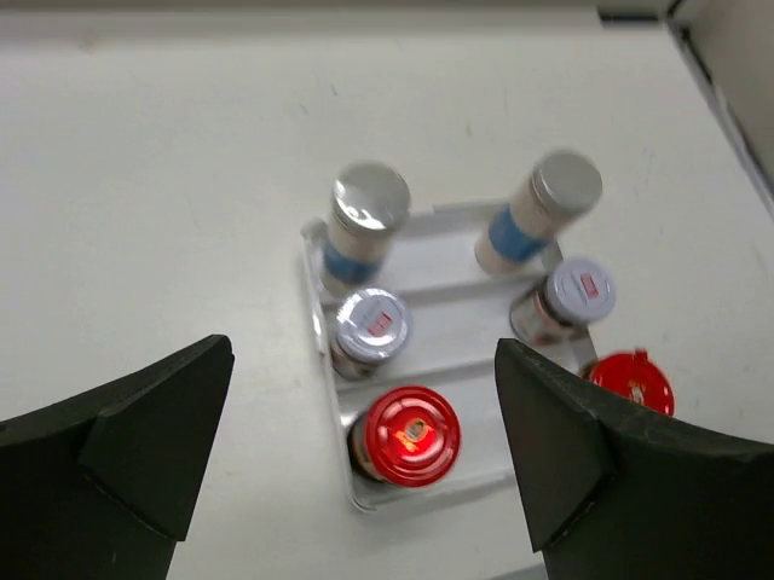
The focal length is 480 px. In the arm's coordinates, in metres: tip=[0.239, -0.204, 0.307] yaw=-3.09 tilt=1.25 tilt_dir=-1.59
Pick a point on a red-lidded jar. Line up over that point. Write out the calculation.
Red-lidded jar: at (404, 440)
Spot straight below the gripper: (309, 429)
Error right in the image ≈ 0.053 m
Error up in the image ≈ -0.018 m
Image right, in the arm's axes = (cos(yaw), sin(yaw)) = (cos(-3.09), sin(-3.09)) = (-0.999, -0.052)
Image up, in the arm's axes = (-sin(yaw), cos(yaw)) = (0.052, -0.999)
Move = error right · image right + error up · image up = 0.053 · (-0.999, -0.052) + (-0.018) · (0.052, -0.999) = (-0.054, 0.015) m
New position = tip + move = (0.239, -0.204) + (-0.054, 0.015) = (0.185, -0.189) m
Distance to move = √((-0.054)² + 0.015²) = 0.056 m
Lined up before moving (within 0.02 m)? 0.056 ≥ 0.02, so no
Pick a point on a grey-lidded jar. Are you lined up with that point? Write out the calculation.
Grey-lidded jar: at (375, 323)
Spot straight below the gripper: (309, 429)
Error right in the image ≈ 0.042 m
Error up in the image ≈ 0.074 m
Image right, in the arm's axes = (cos(yaw), sin(yaw)) = (cos(-3.09), sin(-3.09)) = (-0.999, -0.052)
Image up, in the arm's axes = (-sin(yaw), cos(yaw)) = (0.052, -0.999)
Move = error right · image right + error up · image up = 0.042 · (-0.999, -0.052) + 0.074 · (0.052, -0.999) = (-0.038, -0.076) m
New position = tip + move = (0.239, -0.204) + (-0.038, -0.076) = (0.201, -0.280) m
Distance to move = √((-0.038)² + (-0.076)²) = 0.085 m
Lined up (within 0.02 m)? 0.085 ≥ 0.02, so no
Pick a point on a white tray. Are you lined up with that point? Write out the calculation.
White tray: at (457, 305)
Spot straight below the gripper: (309, 429)
Error right in the image ≈ 0.148 m
Error up in the image ≈ 0.129 m
Image right, in the arm's axes = (cos(yaw), sin(yaw)) = (cos(-3.09), sin(-3.09)) = (-0.999, -0.052)
Image up, in the arm's axes = (-sin(yaw), cos(yaw)) = (0.052, -0.999)
Move = error right · image right + error up · image up = 0.148 · (-0.999, -0.052) + 0.129 · (0.052, -0.999) = (-0.141, -0.137) m
New position = tip + move = (0.239, -0.204) + (-0.141, -0.137) = (0.098, -0.341) m
Distance to move = √((-0.141)² + (-0.137)²) = 0.197 m
Lined up (within 0.02 m)? 0.197 ≥ 0.02, so no
